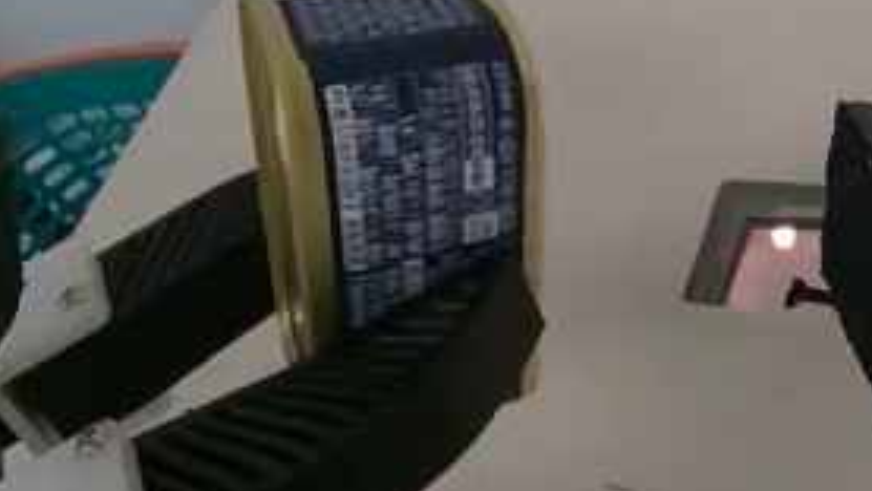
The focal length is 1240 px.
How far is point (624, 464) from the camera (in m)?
0.404
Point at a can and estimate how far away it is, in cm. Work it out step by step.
Position in the image: (391, 95)
Edges: (260, 177), (538, 144)
Apparent span = sqrt((538 - 260)^2 + (177 - 144)^2) = 280 px
Physical span ≈ 5.2 cm
Depth = focal length * physical span / apparent span = 1240 * 5.2 / 280 = 23.0 cm
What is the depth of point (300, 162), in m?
0.218
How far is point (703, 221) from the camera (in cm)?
44.4
